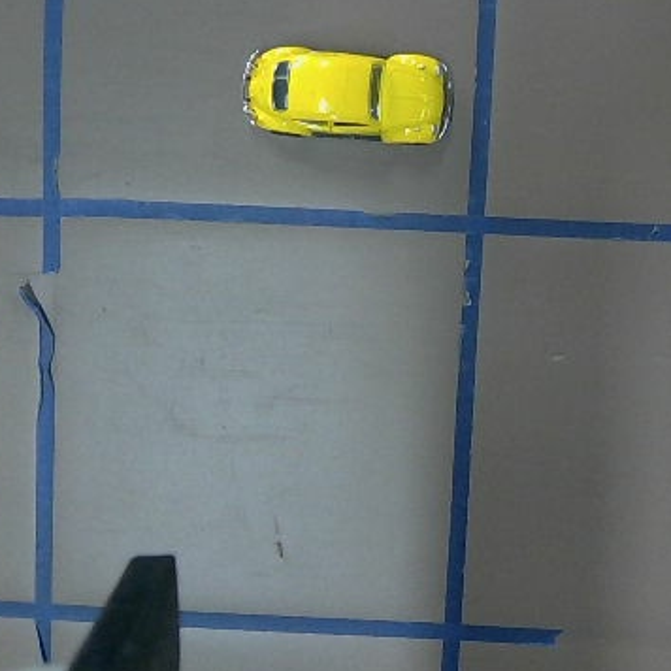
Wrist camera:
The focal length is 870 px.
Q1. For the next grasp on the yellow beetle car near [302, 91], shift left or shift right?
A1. left

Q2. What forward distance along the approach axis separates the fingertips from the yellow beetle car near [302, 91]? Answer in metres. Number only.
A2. 0.30

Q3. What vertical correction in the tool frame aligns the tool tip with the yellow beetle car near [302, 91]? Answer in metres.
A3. up 0.11

